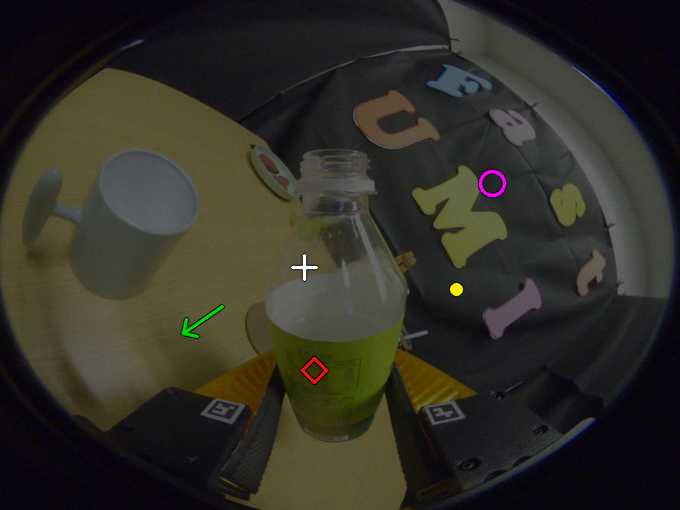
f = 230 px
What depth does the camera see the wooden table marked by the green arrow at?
About 0.157 m.
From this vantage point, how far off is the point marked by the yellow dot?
Its depth is about 0.704 m.
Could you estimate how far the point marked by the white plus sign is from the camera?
Looks like 0.089 m.
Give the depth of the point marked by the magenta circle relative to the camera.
Estimated at 0.673 m.
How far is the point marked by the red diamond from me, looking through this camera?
0.086 m from the camera.
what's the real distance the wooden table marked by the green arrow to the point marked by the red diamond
My estimate is 0.149 m.
